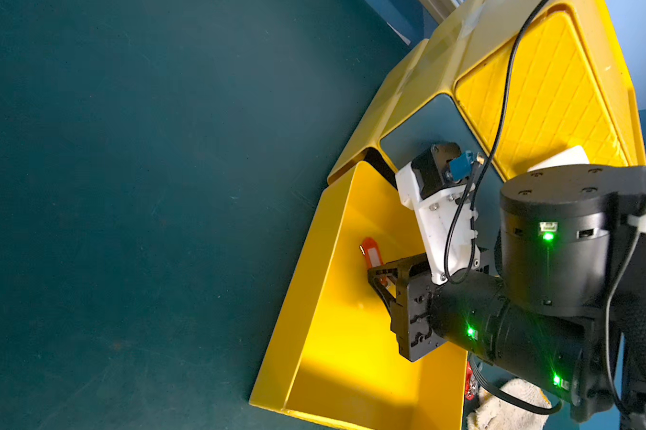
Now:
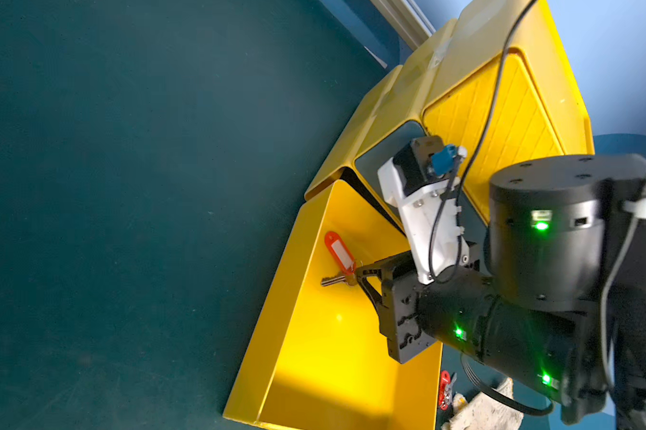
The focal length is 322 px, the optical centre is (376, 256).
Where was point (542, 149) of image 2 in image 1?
[588, 120]
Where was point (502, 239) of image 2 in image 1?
moved
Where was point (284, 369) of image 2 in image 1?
[310, 357]
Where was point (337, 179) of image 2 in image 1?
[360, 160]
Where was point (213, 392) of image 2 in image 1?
[239, 379]
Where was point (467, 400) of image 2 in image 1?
[491, 391]
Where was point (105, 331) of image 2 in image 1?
[133, 317]
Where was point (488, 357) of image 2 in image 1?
moved
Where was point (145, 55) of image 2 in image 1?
[164, 36]
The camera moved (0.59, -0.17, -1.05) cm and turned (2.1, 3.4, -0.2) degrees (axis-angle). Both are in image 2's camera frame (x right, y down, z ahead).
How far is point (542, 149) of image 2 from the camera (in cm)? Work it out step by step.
In image 1: (588, 120)
Lens distortion: small, but non-square pixels can throw off triangulation
Depth: about 23.0 cm
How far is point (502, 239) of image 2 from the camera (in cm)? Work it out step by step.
In image 1: it moved, so can't triangulate
Depth: about 14.5 cm
